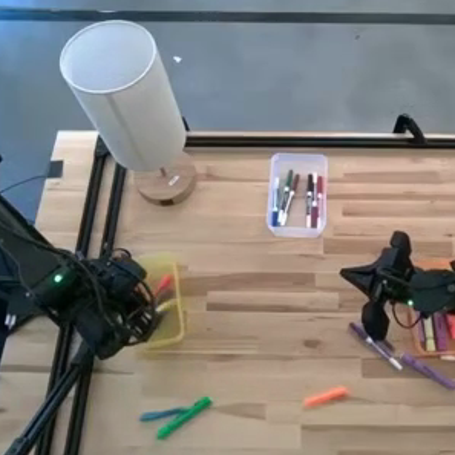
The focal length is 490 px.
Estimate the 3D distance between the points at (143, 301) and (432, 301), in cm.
50.2
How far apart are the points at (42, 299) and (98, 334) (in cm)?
9.3
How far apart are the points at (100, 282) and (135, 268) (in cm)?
6.1
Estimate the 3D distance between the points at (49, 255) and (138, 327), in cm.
20.2
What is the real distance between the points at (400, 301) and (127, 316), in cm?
47.2
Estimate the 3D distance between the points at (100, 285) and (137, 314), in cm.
8.0
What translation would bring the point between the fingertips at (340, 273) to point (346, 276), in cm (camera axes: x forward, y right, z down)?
-1.7, 0.9, 0.3
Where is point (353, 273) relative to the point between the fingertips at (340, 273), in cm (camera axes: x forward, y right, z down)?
-1.3, 2.0, -0.1
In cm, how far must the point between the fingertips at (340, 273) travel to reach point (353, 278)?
3.2
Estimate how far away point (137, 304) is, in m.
0.856
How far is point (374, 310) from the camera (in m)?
0.772
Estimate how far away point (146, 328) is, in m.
0.828
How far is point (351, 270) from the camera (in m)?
0.857
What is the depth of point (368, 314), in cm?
76.9
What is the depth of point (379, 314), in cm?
77.2
